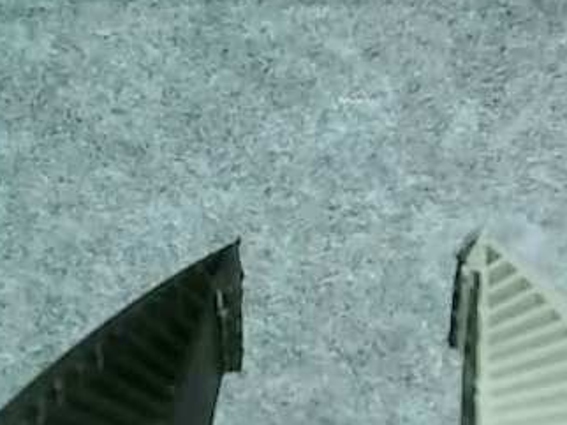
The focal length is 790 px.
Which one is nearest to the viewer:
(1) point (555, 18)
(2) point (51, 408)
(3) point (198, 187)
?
(2) point (51, 408)

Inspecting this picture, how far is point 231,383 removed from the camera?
210 mm

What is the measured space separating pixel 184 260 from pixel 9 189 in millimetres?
47

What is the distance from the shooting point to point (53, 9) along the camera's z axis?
182 mm

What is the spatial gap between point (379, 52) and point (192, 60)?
0.141 ft

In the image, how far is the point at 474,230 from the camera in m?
0.187

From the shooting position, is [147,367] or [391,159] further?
[391,159]

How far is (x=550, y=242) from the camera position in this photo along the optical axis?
7.29 inches

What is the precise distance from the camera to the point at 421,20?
0.564ft

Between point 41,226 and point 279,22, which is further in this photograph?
point 41,226

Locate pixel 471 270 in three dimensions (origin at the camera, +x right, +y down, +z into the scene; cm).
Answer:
(2.9, 0.9, 12.3)

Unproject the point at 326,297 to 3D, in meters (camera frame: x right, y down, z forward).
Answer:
(0.011, 0.021, 0.198)

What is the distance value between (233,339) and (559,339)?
0.160 feet

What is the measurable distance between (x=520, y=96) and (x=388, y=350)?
69 millimetres

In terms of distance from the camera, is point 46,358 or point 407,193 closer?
point 407,193

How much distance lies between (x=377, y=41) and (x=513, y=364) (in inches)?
3.68

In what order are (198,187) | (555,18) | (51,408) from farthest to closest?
(198,187)
(555,18)
(51,408)

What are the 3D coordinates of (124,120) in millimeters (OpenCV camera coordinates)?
(-38, -22, 189)

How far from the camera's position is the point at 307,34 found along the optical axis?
6.93 inches

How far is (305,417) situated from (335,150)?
0.232 ft

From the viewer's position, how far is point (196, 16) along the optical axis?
0.178 metres

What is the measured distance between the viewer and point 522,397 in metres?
0.095

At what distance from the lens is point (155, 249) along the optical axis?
0.655 feet
